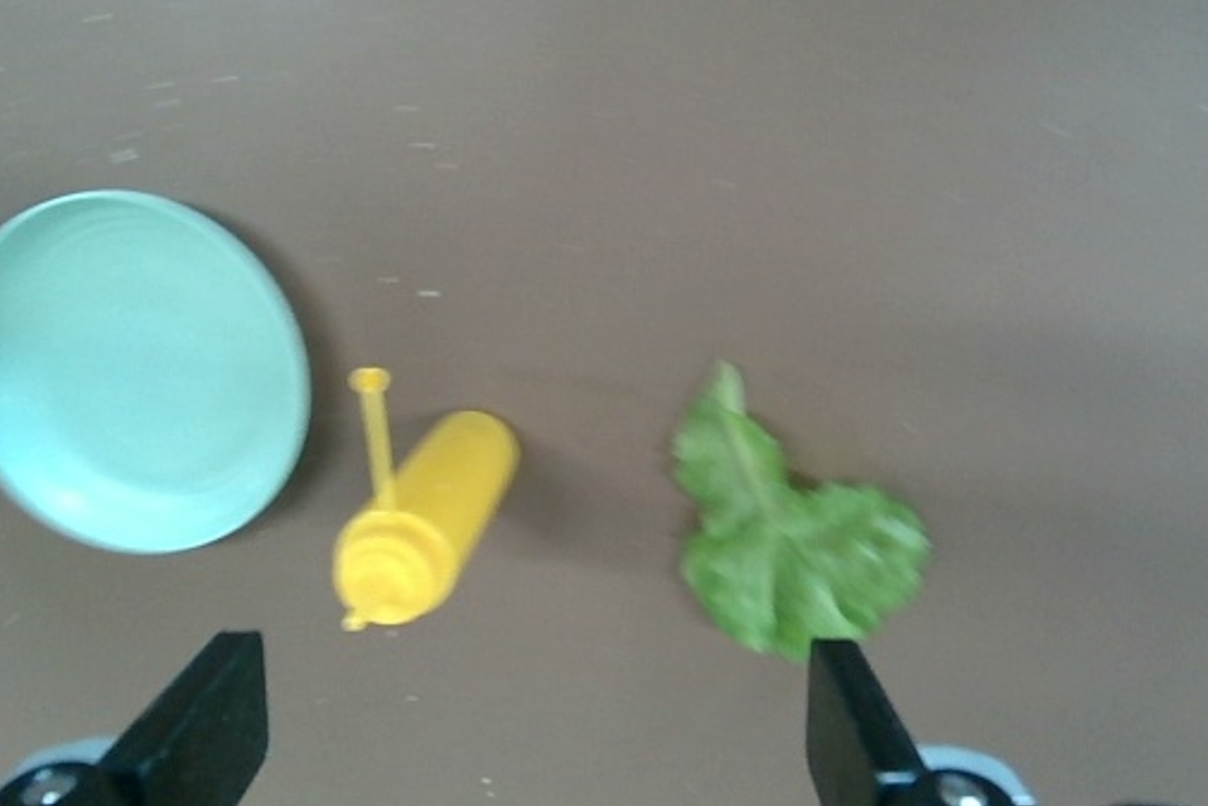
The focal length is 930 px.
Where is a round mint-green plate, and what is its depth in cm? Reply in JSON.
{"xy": [125, 347], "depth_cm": 50.8}
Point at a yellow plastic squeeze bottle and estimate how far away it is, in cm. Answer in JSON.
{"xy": [400, 556], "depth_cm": 35.7}
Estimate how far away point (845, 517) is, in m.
0.479
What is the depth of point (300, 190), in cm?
48.6
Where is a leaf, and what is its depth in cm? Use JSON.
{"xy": [788, 568], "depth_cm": 49.0}
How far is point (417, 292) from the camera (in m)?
0.491
